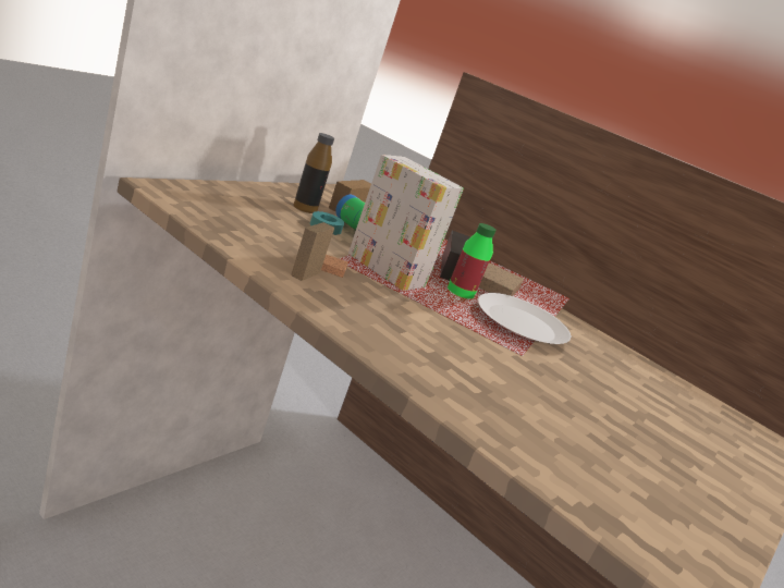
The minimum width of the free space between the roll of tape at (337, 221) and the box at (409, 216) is 7 cm.
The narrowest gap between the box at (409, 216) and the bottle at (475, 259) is 5 cm.
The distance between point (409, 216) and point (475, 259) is 14 cm.
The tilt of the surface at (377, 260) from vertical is 0°.
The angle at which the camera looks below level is 22°.
